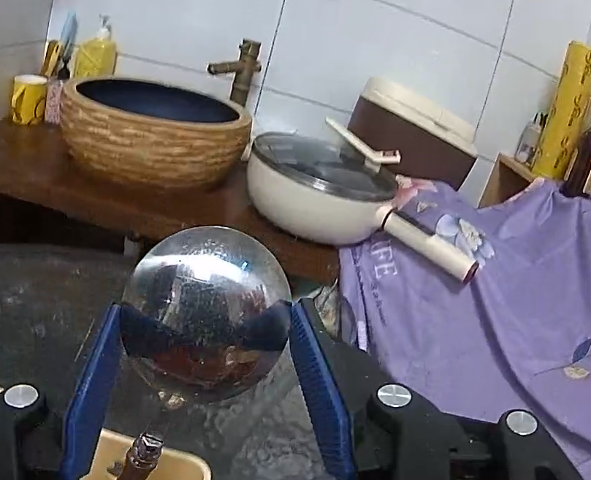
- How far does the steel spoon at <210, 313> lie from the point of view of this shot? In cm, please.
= 11.5
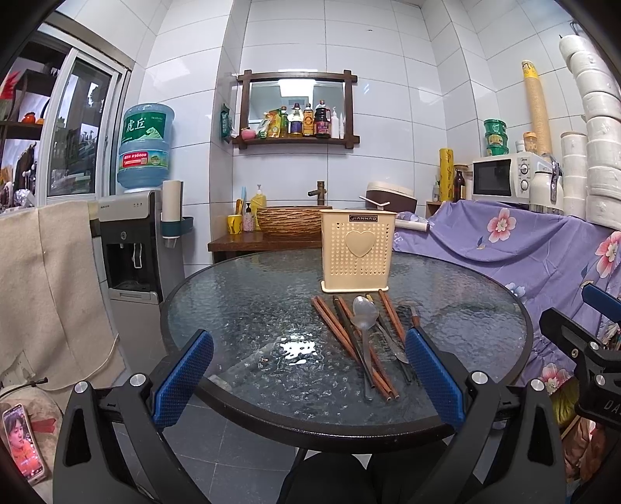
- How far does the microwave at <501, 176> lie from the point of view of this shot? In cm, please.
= 83.8
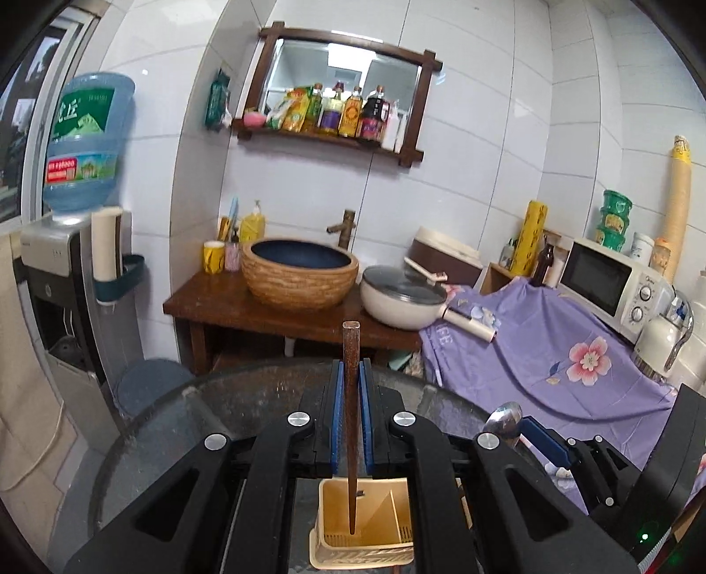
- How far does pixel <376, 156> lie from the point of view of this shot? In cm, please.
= 99.1
